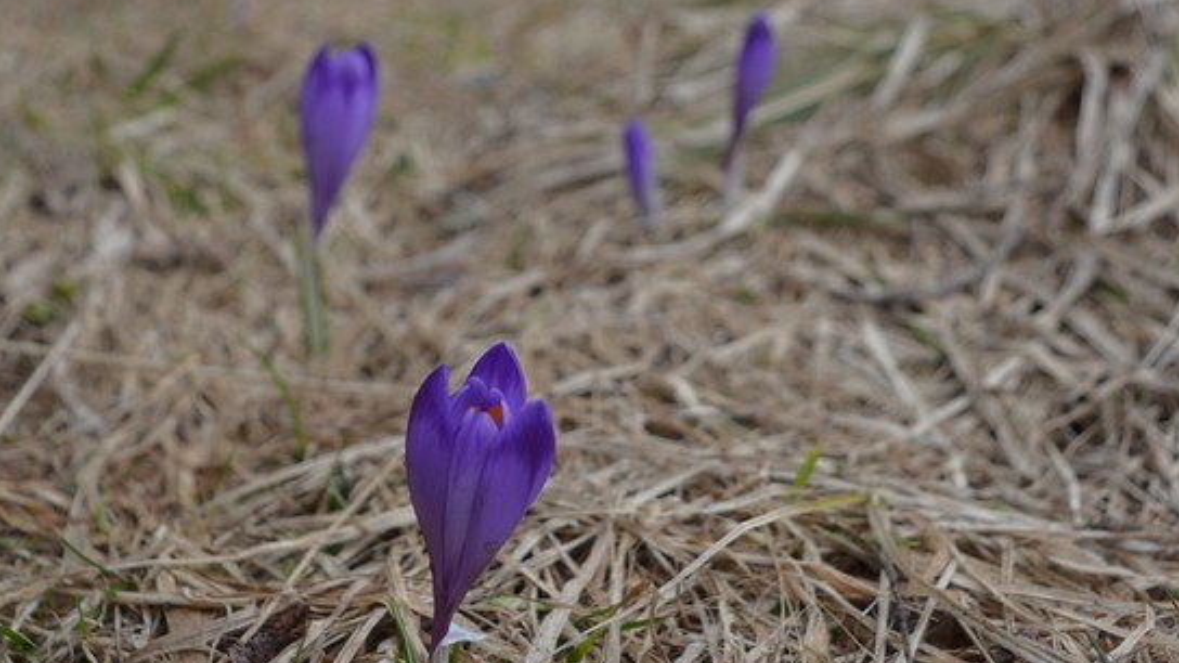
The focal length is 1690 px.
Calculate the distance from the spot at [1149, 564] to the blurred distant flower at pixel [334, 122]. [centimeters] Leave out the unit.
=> 26.0
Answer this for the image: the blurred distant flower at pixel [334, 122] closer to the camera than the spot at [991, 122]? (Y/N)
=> Y
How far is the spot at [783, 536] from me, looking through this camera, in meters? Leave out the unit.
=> 0.452
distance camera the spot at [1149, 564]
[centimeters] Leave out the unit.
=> 45.2
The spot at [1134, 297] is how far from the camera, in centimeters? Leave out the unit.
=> 56.6
